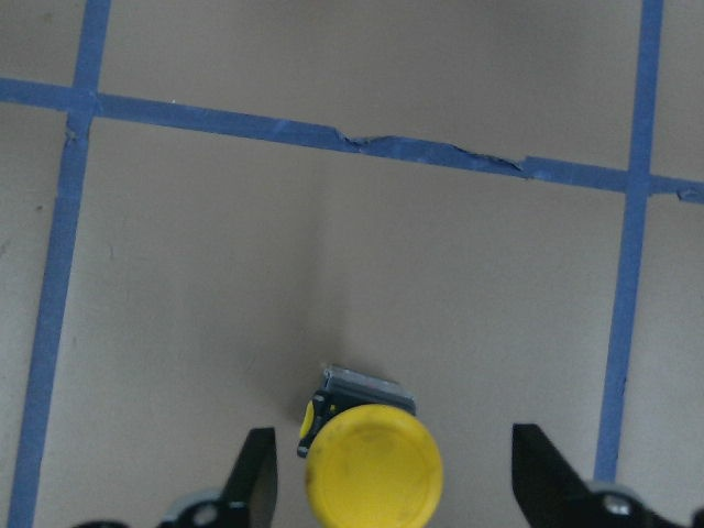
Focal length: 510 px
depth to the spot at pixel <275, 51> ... 21 cm
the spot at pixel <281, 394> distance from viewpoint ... 21 cm
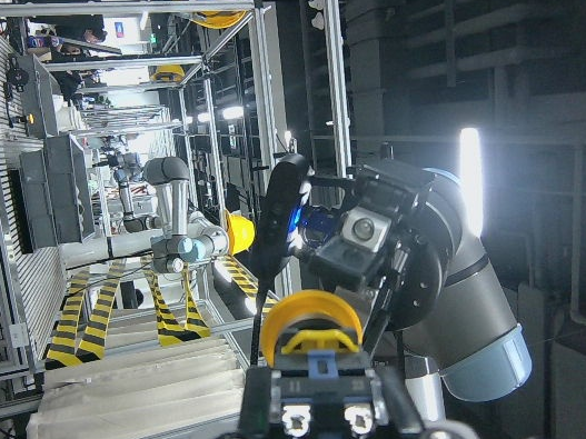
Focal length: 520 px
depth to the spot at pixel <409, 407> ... 12 cm
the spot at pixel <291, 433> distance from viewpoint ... 11 cm
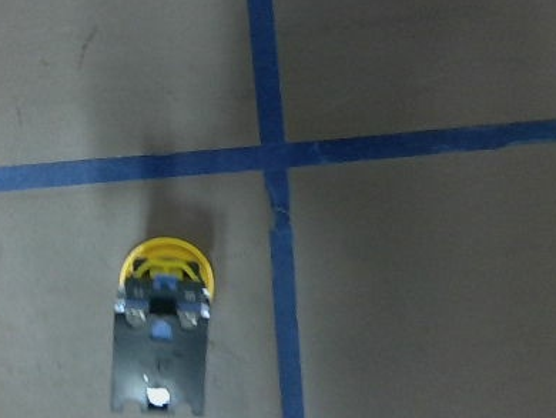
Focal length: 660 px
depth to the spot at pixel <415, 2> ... 26 cm
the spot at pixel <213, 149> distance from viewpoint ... 27 cm
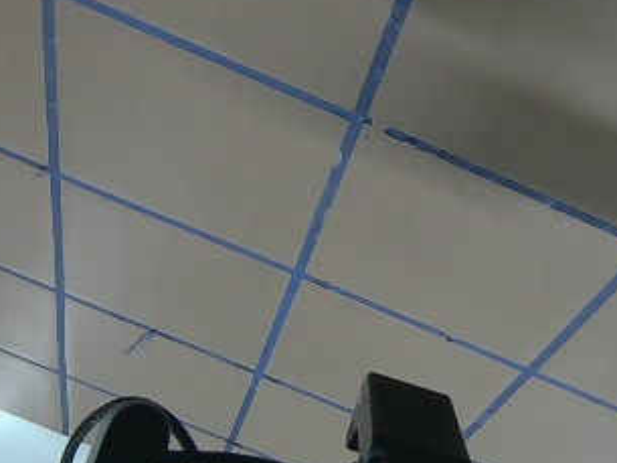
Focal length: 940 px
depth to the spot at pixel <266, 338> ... 102 cm
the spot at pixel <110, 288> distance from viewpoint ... 105 cm
